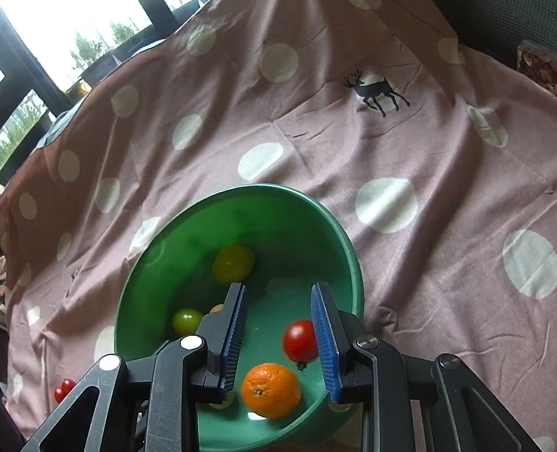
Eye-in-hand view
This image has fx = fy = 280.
(1) distance from camera to pixel <288, 54>?
Solution: Around 38.7 centimetres.
(2) distance camera pixel <403, 325>
Solution: Estimated at 18.5 centimetres.
(3) Estimate the real-world distance between pixel <288, 54> and pixel <307, 297>.
Solution: About 37.2 centimetres.
(4) whats closer to the camera pixel <167, 240> or pixel <54, 116>
Solution: Going with pixel <167, 240>.
(5) How far does the camera sit from pixel <435, 255>?
Solution: The camera is 20.9 centimetres from pixel <435, 255>.
